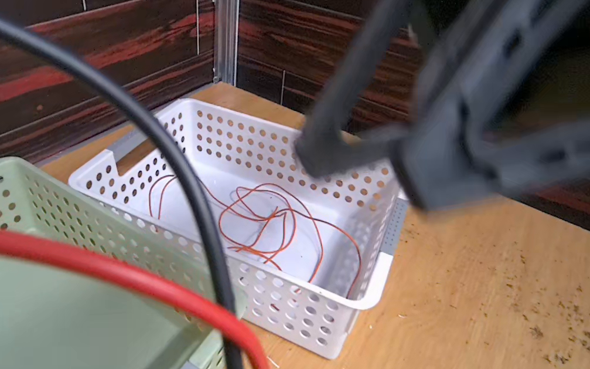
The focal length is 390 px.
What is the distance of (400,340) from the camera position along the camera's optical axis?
36.9 cm

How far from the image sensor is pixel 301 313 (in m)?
0.32

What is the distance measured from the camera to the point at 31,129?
0.50m

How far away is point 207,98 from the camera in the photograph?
697mm

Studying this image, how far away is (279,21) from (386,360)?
0.55 meters

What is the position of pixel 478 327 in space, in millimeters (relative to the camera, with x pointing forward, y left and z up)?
(395, -170, -129)

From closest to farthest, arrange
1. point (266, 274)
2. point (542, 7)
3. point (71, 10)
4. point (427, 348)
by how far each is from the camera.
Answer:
point (542, 7)
point (266, 274)
point (427, 348)
point (71, 10)

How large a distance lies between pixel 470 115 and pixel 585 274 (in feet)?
1.63

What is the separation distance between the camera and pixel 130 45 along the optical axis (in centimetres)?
59.6

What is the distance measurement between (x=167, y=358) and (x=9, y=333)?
14.1 centimetres

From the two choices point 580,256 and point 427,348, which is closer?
point 427,348

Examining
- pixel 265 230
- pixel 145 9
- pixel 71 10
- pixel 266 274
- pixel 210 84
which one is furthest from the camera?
pixel 210 84

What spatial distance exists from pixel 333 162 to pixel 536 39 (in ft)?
0.20

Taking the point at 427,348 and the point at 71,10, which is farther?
the point at 71,10

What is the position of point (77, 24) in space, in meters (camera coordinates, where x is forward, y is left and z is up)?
(0.506, 0.292, 0.198)

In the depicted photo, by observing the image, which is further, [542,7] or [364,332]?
[364,332]

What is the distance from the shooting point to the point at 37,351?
11.56 inches

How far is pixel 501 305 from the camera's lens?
16.56 inches

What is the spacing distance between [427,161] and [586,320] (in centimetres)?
45.0

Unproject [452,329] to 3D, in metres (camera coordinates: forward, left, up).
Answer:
(0.388, -0.144, -0.130)

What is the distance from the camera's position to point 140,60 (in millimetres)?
622

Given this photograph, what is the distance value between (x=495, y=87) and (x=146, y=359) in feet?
1.04

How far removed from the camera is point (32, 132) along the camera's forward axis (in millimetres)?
501
